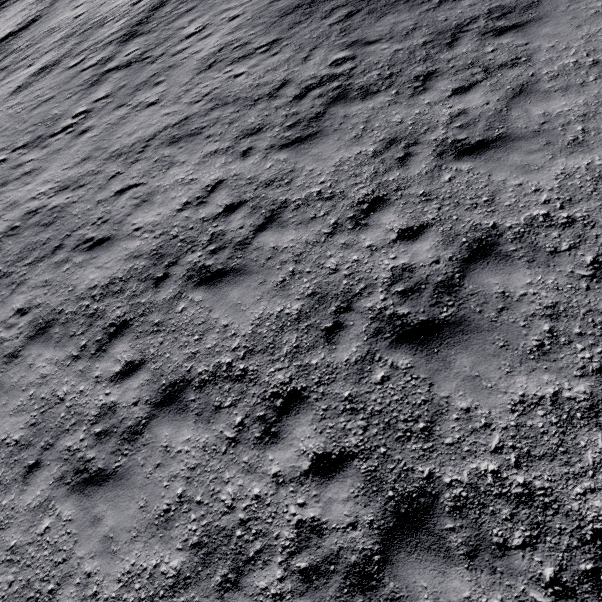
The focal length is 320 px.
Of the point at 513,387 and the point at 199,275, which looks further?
the point at 199,275

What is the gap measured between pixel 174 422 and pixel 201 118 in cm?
916

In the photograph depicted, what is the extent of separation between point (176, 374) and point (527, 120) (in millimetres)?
8276

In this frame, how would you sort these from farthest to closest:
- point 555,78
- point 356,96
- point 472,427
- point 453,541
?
point 356,96 > point 555,78 > point 472,427 > point 453,541

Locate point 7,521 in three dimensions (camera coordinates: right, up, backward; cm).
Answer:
(-488, -367, -519)

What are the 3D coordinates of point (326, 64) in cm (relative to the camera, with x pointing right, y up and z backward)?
(73, 683, -940)

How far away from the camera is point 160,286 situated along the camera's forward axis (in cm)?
696

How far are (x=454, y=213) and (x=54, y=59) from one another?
2624 cm

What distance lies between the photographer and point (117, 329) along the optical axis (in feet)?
21.9

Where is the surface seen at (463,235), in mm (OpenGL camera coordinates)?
(2780, 1115, -5536)

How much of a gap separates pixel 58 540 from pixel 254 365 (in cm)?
399

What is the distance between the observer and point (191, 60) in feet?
41.4

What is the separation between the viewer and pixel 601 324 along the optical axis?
4344mm

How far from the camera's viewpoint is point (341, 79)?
8.83 meters

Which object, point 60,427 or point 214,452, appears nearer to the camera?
point 214,452

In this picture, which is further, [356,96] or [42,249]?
[42,249]

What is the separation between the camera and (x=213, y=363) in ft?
18.6

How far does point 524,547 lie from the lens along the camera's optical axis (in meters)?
3.52

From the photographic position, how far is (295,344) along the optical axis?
542 cm

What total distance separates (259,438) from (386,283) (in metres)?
3.25

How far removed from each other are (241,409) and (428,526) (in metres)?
2.98

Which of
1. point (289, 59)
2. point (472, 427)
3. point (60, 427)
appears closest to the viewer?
point (472, 427)

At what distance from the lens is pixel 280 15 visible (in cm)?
1206
